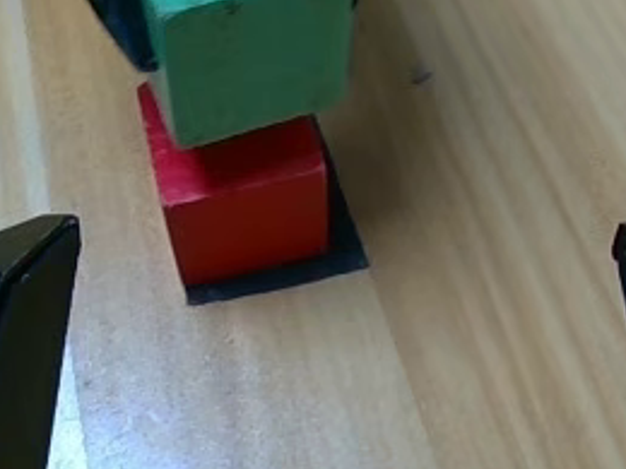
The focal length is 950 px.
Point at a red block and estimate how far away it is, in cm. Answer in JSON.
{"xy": [246, 203], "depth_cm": 23.0}
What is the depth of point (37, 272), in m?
0.110
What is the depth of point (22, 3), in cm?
31.8
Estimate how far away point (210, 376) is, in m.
0.240
